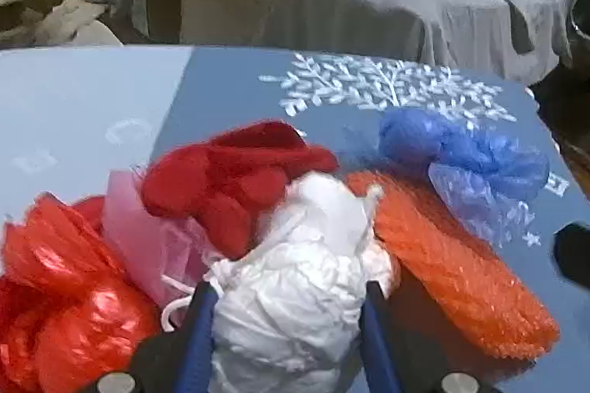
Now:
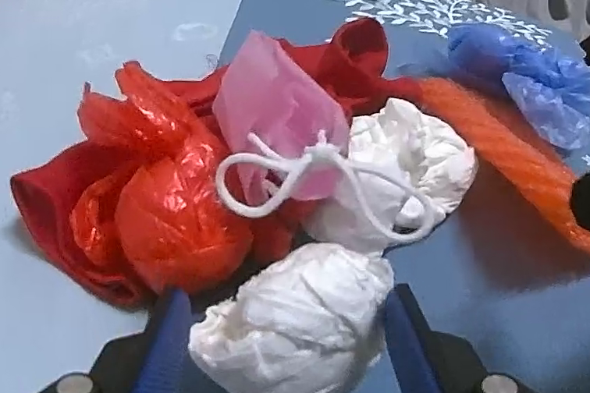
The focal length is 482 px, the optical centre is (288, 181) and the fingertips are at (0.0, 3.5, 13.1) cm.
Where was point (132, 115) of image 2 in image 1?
[37, 263]
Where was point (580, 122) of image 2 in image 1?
[511, 211]
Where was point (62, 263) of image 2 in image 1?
out of view
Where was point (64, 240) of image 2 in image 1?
out of view
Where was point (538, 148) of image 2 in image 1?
[465, 246]
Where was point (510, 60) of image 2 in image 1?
[437, 149]
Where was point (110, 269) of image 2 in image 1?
out of view
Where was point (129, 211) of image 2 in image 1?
[42, 355]
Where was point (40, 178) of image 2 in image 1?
out of view
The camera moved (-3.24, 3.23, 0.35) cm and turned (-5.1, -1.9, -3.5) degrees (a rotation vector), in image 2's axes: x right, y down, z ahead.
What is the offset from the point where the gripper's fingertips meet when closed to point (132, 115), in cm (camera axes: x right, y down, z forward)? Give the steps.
In image 1: (37, 263)
Lens distortion: too large to triangulate
Depth ≈ 15.7 cm
Right of the camera ≈ -5.3 cm
Down from the camera ≈ -2.3 cm
Offset = (right, down, depth) − fingertips = (-5.3, -2.3, 15.7) − (0.0, 3.5, 13.1) = (-5.3, -5.8, 2.6) cm
Between the fingers? no
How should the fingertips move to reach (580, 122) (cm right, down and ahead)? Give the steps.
In image 1: (511, 211)
Lens distortion: too large to triangulate
Depth ≈ 20.8 cm
Right of the camera ≈ 14.6 cm
Down from the camera ≈ -2.9 cm
Offset = (right, down, depth) − fingertips = (14.6, -2.9, 20.8) − (0.0, 3.5, 13.1) = (14.6, -6.4, 7.7) cm
Between the fingers? no
